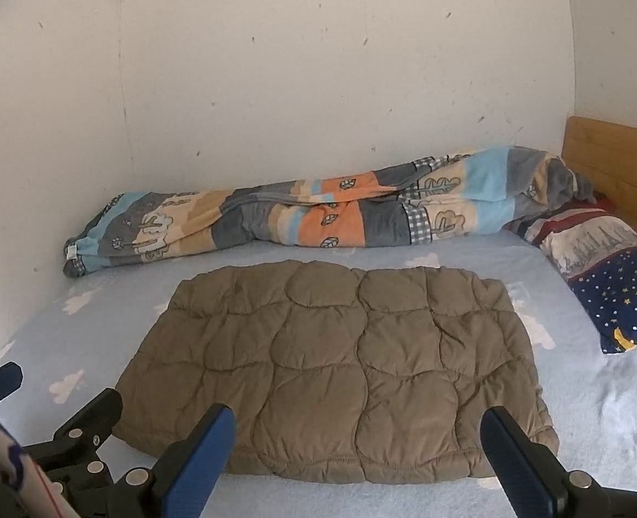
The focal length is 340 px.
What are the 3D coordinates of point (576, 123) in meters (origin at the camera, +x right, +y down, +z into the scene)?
(1.010, -0.618, 0.993)

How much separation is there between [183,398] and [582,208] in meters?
1.09

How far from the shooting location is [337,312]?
398 millimetres

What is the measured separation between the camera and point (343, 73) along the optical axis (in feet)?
3.83

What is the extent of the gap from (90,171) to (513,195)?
1528 millimetres

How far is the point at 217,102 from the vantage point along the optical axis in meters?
1.27

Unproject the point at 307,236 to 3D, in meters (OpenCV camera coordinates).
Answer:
(-0.030, -0.061, 0.893)

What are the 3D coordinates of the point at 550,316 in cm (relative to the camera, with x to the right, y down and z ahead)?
(43.6, 9.3, 51.6)

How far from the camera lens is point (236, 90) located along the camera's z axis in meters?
1.24

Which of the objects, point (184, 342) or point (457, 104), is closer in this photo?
point (184, 342)

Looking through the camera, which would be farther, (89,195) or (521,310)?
(89,195)

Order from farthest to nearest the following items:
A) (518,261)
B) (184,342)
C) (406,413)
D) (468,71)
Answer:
1. (468,71)
2. (518,261)
3. (184,342)
4. (406,413)

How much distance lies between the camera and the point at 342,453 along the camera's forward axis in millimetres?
268

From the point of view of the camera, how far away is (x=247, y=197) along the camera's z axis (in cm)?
96.6

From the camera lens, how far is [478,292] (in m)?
0.43

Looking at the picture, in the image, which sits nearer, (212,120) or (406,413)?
(406,413)

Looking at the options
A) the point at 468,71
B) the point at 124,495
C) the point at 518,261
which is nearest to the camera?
the point at 124,495

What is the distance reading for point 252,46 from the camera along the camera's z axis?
45.30 inches

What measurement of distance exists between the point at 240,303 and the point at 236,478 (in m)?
0.23

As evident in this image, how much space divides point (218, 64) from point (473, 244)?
120.5cm

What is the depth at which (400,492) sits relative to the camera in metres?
0.27

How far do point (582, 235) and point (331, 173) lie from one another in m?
0.95

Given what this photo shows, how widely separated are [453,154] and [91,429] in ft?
3.45
